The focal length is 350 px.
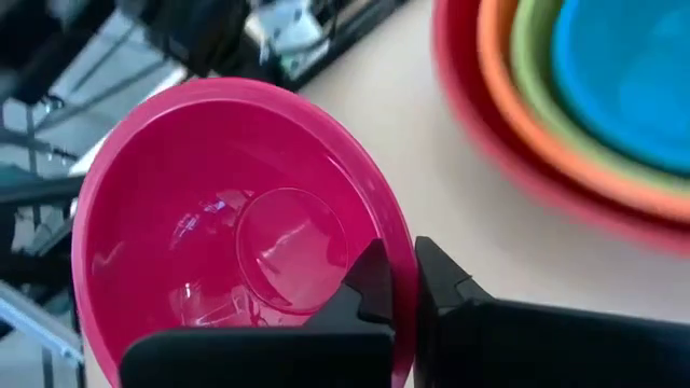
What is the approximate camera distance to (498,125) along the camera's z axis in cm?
18.9

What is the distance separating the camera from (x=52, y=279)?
420mm

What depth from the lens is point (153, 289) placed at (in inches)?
5.52

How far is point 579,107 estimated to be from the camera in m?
0.193

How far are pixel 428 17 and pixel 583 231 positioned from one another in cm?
24.8

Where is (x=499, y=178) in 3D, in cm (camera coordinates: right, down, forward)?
(12.4, -1.4, 28.1)

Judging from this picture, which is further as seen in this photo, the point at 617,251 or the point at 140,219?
the point at 617,251

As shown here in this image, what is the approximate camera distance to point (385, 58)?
362 mm

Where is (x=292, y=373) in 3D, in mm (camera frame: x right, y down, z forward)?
(-6, 18, 36)

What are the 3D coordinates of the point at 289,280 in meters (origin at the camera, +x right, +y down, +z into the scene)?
(-0.023, 0.034, 0.141)

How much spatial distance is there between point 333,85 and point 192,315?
11.71 inches

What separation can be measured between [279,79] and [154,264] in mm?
288

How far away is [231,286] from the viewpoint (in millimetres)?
145

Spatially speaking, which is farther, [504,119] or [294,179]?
[504,119]

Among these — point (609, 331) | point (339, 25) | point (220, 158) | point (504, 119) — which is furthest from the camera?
point (339, 25)

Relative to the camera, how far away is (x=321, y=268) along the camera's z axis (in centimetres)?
13.7

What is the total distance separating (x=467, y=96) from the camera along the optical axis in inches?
7.61

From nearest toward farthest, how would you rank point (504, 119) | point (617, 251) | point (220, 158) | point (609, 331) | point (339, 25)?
1. point (609, 331)
2. point (220, 158)
3. point (504, 119)
4. point (617, 251)
5. point (339, 25)

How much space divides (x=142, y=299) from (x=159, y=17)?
0.238 meters

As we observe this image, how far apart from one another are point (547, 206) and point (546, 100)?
100mm

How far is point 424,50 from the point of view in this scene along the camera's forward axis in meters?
0.345

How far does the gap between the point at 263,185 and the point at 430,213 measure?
18.9 centimetres

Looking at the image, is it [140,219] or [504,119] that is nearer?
[140,219]
